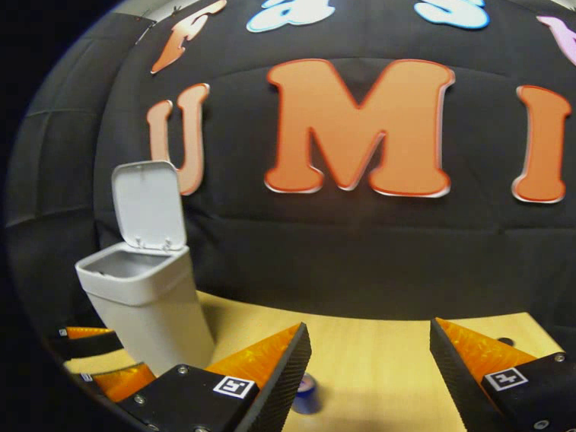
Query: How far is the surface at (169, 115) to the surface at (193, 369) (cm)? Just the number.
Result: 67.8
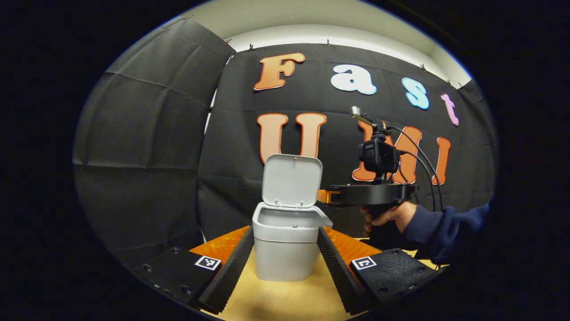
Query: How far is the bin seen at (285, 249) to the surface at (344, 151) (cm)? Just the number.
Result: 50.0
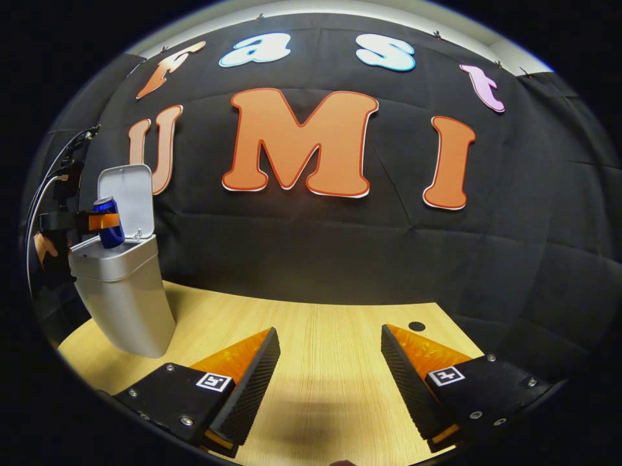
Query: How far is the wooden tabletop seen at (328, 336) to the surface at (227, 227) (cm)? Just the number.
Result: 40.6
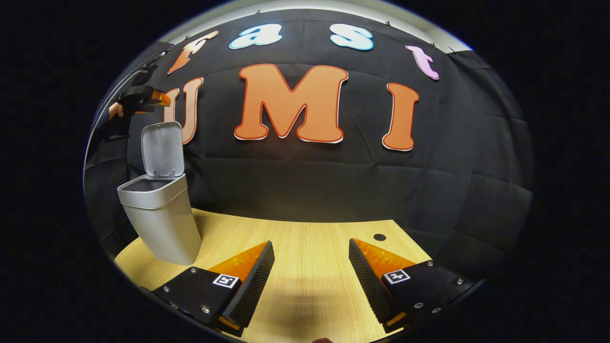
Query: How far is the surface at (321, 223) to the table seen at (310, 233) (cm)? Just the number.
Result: 9.0
